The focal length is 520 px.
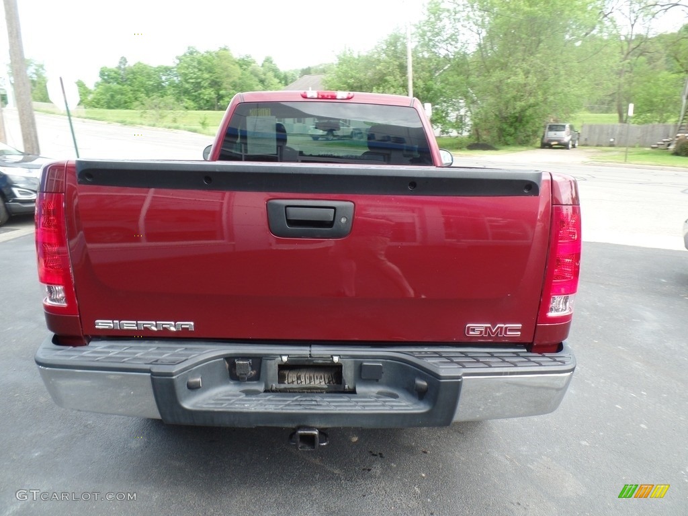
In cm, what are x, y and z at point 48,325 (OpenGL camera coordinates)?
(-130, -30, -227)

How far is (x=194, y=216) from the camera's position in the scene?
211 centimetres

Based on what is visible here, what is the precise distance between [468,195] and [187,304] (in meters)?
1.28

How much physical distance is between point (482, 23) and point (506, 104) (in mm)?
5366

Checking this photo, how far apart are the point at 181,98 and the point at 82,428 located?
40308 mm

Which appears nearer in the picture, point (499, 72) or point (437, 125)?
point (499, 72)

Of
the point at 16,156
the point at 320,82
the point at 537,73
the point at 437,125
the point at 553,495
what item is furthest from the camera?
the point at 320,82

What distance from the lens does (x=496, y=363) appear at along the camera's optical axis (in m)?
2.21

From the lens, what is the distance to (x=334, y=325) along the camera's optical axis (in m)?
2.26

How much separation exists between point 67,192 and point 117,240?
0.93 feet

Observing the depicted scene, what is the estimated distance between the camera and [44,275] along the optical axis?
224cm

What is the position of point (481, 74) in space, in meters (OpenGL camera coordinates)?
(9.24, 12.36, -34.72)

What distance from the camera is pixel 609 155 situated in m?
30.0

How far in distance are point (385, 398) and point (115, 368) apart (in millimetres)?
1134

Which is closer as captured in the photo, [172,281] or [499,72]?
[172,281]

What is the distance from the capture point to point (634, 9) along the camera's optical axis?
36.7 m

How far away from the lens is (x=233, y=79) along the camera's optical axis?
4528 centimetres

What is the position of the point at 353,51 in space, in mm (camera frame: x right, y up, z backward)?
(667, 15185, -37938)

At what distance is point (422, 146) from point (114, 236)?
8.09ft

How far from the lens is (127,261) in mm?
2148

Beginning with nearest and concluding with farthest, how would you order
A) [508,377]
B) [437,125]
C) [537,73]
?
[508,377]
[537,73]
[437,125]

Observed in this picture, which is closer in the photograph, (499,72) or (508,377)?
(508,377)

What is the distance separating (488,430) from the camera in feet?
10.5
